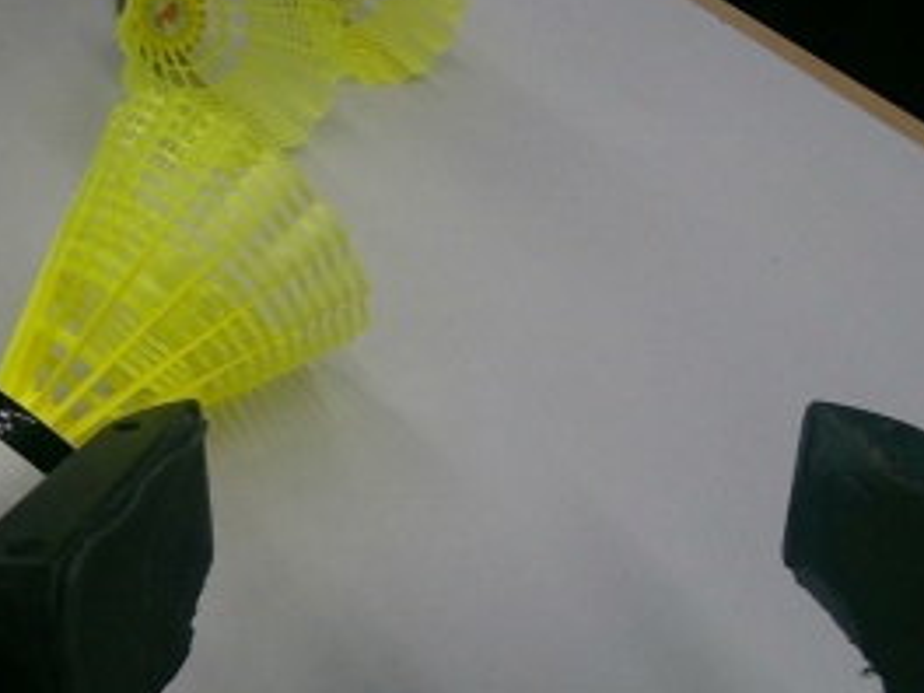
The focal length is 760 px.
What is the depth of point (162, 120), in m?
0.13
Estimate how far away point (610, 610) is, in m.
0.16
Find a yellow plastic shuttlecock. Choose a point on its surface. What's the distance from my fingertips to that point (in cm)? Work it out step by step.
Where the fingertips would meet: at (492, 436), depth: about 11.2 cm
Yellow plastic shuttlecock: at (229, 33), depth: about 22.7 cm
Forward = object depth - fingertip depth = 22.7 - 11.2 = 11.5 cm
Right of the fingertips: about -7.0 cm
Down from the fingertips: about -11.4 cm
Distance = sqrt(forward^2 + right^2 + down^2) = sqrt(11.5^2 + (-7.0)^2 + (-11.4)^2) = 17.6 cm
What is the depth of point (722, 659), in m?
0.15
